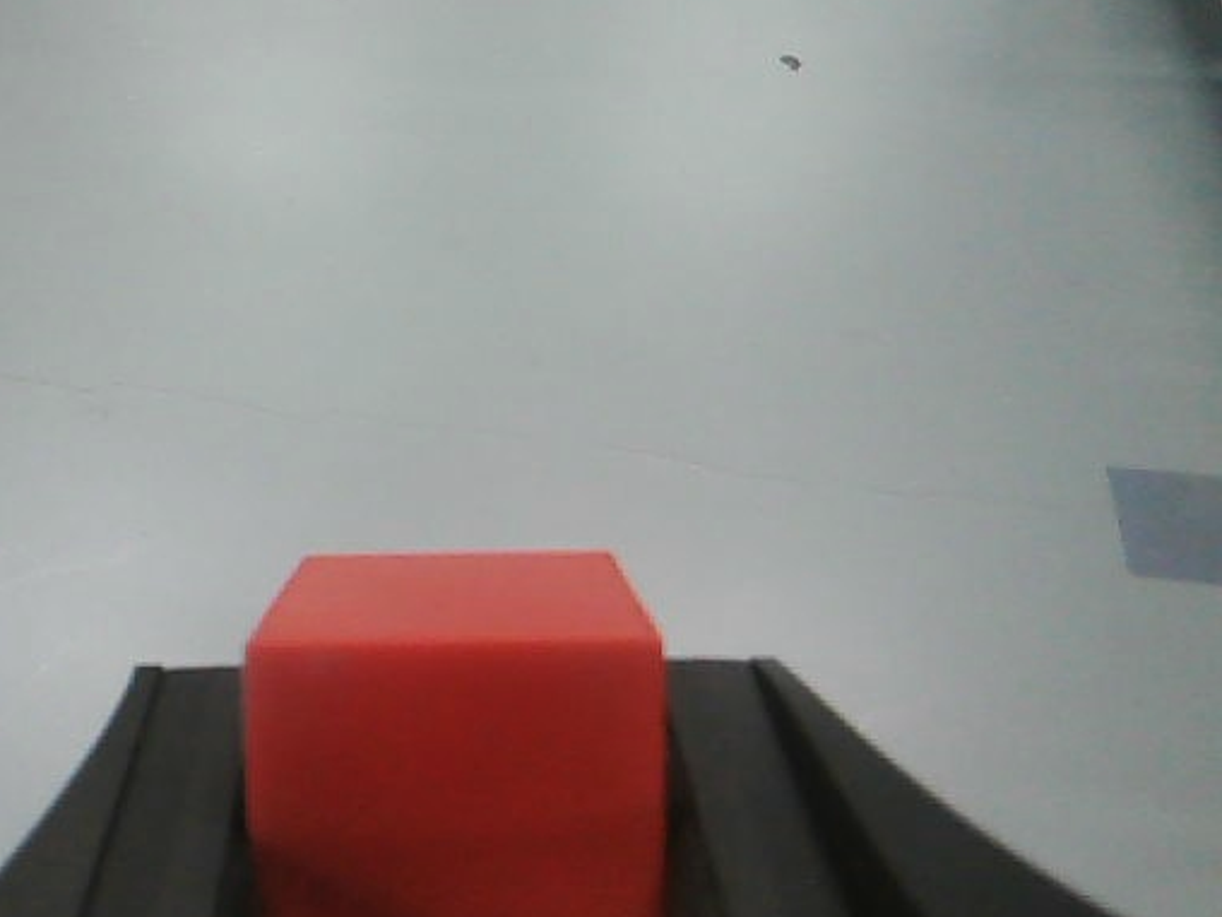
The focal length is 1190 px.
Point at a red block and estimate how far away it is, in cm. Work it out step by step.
Position in the image: (455, 795)
Endpoints: (248, 793), (665, 793)
Apparent size = 665 - 248 = 417 px
True size: about 3.1 cm
Distance = focal length * true size / apparent size = 1190 * 3.1 / 417 = 8.8 cm
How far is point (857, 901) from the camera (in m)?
0.078
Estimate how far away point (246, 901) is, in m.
0.084
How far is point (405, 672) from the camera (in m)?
0.085
